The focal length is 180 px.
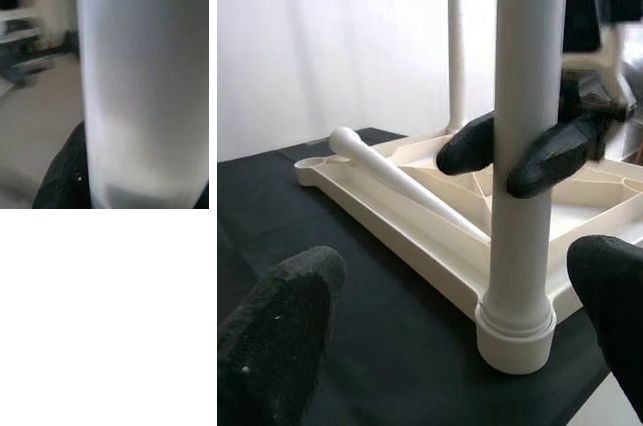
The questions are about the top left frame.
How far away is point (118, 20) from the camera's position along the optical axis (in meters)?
0.041

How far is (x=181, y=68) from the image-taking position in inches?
1.62

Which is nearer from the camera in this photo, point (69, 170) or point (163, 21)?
point (163, 21)

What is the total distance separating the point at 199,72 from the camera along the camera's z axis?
4.1 cm

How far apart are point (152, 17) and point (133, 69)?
1.3cm

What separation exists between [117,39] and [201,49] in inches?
0.77

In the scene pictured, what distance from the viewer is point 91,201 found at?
2.55 inches

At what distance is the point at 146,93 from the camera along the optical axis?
0.046 meters

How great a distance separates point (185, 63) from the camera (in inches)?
1.60

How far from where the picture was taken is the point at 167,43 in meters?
0.039

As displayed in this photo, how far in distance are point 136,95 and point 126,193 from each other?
0.113ft

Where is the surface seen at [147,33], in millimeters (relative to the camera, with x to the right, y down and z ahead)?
(10, -16, 40)

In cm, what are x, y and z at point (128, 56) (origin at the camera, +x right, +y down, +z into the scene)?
(0.6, -1.2, 4.3)

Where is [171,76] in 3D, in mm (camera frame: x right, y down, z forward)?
(16, -7, 42)

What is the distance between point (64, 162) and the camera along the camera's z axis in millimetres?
63

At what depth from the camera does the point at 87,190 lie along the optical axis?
63 millimetres

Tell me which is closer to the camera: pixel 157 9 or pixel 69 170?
pixel 157 9
